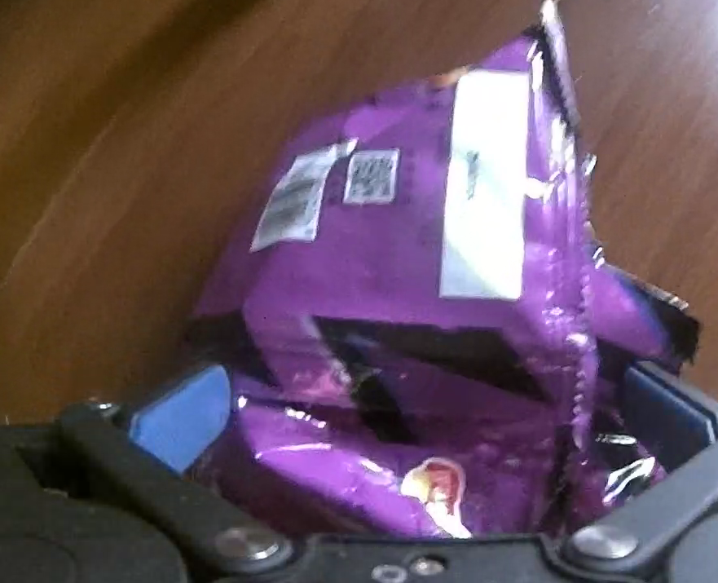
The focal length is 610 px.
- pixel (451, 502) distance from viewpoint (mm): 126
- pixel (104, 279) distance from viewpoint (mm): 254
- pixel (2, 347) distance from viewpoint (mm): 265
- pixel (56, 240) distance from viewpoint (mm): 266
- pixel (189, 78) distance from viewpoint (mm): 263
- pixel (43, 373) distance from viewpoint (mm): 255
